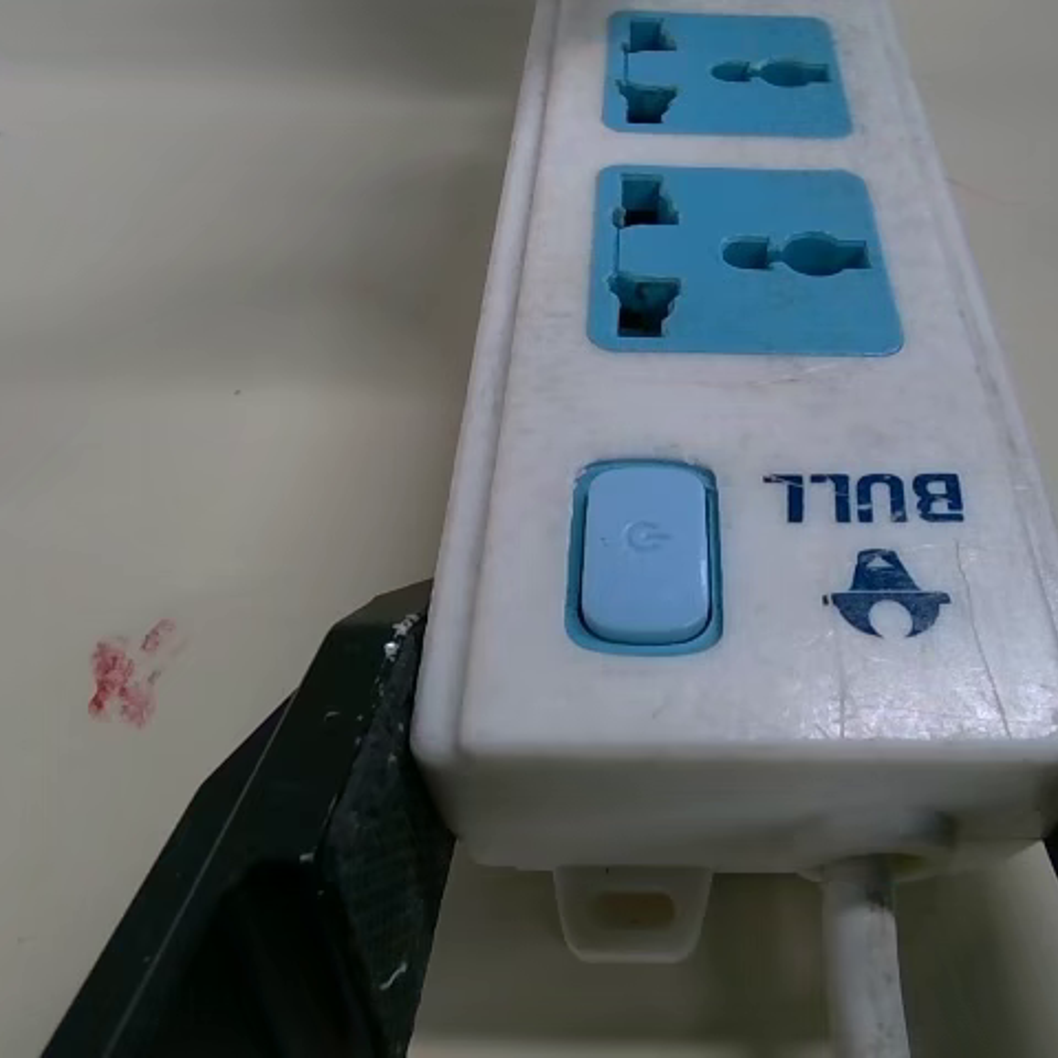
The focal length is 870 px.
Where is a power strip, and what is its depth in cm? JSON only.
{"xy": [757, 627], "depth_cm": 7.1}
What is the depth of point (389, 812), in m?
0.066
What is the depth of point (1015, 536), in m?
0.077
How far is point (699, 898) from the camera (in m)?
0.083
